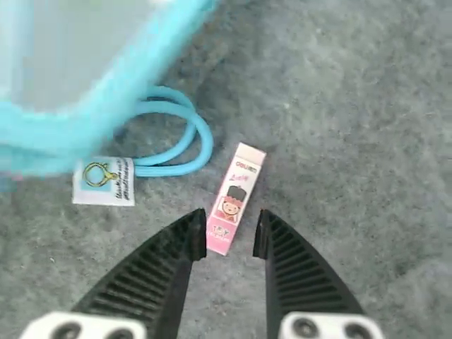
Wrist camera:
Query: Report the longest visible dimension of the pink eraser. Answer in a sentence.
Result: I make the pink eraser about 5.9 centimetres.
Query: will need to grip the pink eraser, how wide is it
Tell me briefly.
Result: Approximately 1.6 centimetres.
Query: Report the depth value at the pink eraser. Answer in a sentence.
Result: The camera is 16.9 centimetres from the pink eraser.
